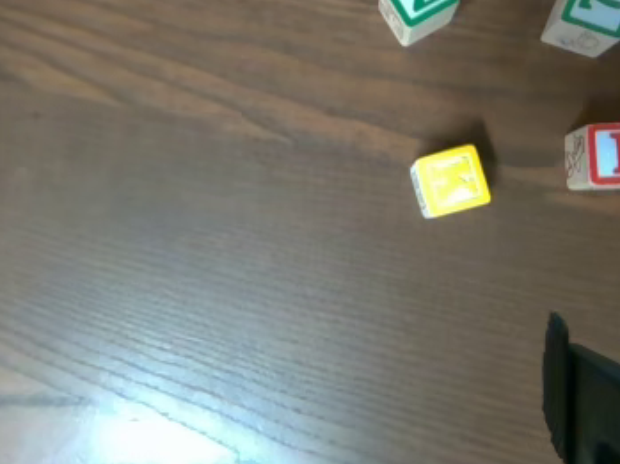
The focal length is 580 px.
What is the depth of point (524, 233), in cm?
30.7
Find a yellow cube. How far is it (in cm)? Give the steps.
Location: (448, 178)
Endpoints: (415, 191), (482, 172)
Size in pixels = sqrt((482 - 415)^2 + (191 - 172)^2) = 70 px
True size: about 3.3 cm
Distance = focal length * true size / size in pixels = 580 * 3.3 / 70 = 27.3 cm
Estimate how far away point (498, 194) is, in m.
0.311
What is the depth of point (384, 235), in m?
0.321
